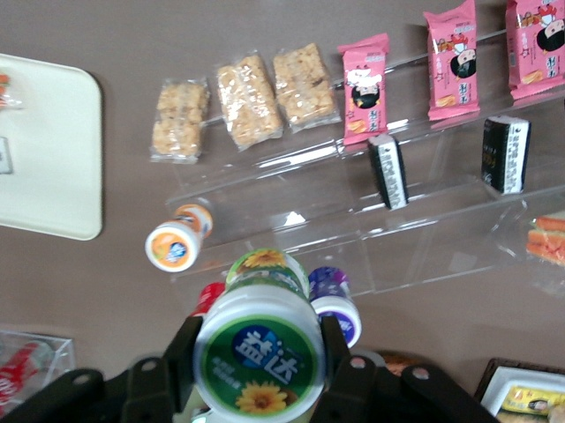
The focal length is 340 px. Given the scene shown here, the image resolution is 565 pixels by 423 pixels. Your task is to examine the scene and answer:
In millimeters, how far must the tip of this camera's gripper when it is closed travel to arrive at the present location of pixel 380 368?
61

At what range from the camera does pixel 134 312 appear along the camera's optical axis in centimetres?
60.7

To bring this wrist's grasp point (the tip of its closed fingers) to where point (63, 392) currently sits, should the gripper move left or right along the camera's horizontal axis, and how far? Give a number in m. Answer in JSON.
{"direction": "left", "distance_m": 0.052}

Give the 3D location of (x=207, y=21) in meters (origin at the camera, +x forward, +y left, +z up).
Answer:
(0.450, 0.106, 0.255)

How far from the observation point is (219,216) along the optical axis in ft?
1.76

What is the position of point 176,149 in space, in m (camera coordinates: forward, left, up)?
(0.448, 0.145, 0.083)

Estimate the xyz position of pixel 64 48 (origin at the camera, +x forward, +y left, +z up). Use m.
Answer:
(0.473, 0.311, 0.230)

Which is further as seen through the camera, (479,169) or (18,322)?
(18,322)

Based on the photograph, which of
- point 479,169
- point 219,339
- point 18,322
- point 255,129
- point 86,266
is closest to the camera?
point 219,339

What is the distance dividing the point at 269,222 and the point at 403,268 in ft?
0.74

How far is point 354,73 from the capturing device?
39.8 cm

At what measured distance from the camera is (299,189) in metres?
0.51

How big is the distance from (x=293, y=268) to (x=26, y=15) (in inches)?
21.36

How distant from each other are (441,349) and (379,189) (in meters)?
0.38

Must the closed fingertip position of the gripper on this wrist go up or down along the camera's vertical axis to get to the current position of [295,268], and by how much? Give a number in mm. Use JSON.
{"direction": "up", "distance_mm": 21}

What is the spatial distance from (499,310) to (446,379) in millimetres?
567

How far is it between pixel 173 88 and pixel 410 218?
0.39 m

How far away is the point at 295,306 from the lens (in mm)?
136

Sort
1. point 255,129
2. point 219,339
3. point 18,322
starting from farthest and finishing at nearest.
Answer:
point 18,322 > point 255,129 > point 219,339

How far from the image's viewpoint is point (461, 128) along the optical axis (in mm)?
470

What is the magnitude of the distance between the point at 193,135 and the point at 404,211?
32.4 cm

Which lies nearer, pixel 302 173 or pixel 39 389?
pixel 302 173

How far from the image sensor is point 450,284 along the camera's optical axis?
0.55m

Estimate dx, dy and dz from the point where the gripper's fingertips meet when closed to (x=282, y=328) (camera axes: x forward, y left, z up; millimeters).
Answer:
(-25, -8, 9)

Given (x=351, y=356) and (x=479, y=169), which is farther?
(x=479, y=169)

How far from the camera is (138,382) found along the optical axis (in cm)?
9.6

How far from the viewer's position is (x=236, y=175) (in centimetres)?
51.4
